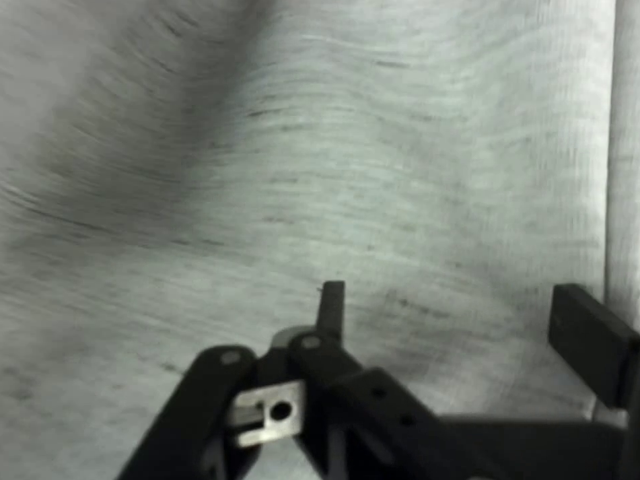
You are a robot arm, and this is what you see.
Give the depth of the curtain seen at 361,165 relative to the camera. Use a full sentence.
The curtain seen at 361,165 is at a depth of 0.213m.

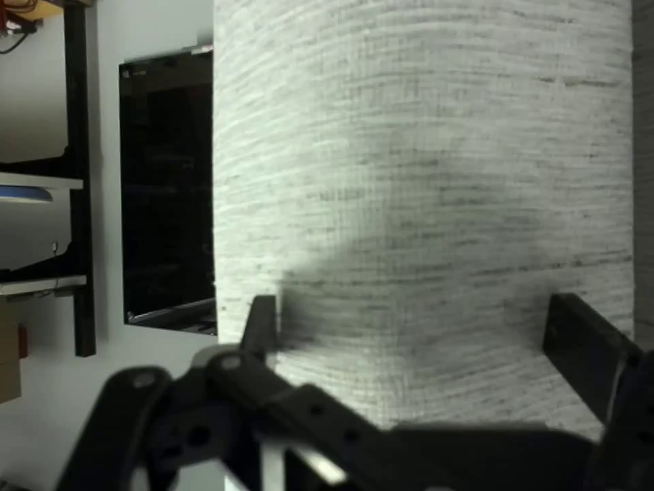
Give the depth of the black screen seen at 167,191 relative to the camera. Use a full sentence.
The black screen seen at 167,191 is at a depth of 1.839m.

